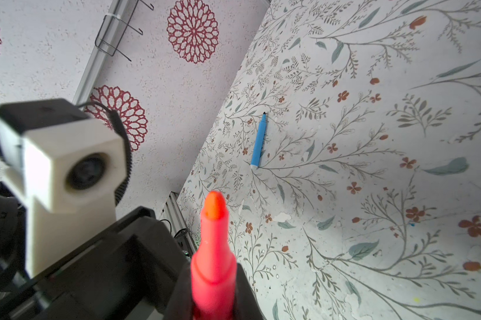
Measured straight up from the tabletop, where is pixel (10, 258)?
Approx. 11.3 in

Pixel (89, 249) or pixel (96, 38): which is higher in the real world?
Pixel (96, 38)

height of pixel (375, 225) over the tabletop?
Approx. 0.0 in

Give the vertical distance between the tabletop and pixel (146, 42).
Approx. 10.6 in

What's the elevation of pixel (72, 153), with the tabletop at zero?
Approx. 10.6 in

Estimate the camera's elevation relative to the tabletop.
Approx. 10.2 in

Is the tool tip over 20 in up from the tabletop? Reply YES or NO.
NO

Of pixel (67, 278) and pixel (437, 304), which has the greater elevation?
Pixel (67, 278)

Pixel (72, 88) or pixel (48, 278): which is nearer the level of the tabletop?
Pixel (48, 278)

